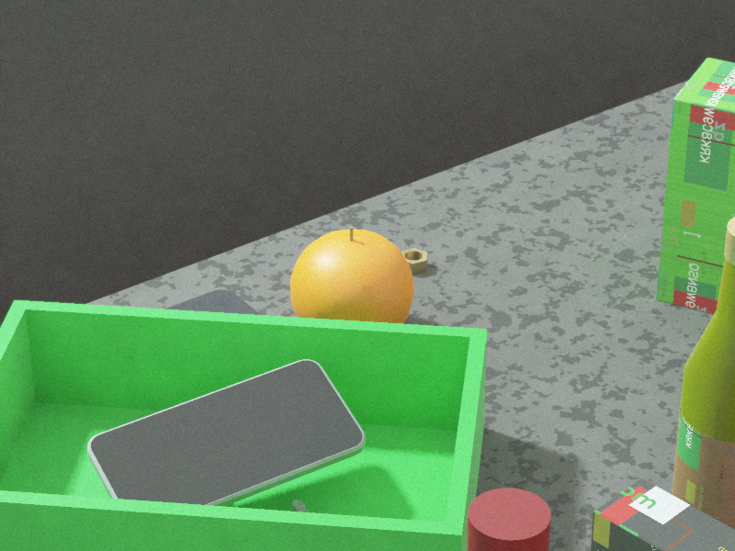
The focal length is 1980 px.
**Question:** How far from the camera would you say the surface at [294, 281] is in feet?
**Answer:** 4.3 ft

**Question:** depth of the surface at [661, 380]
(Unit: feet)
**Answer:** 4.3 ft

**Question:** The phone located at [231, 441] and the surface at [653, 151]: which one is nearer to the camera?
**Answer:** the phone located at [231, 441]

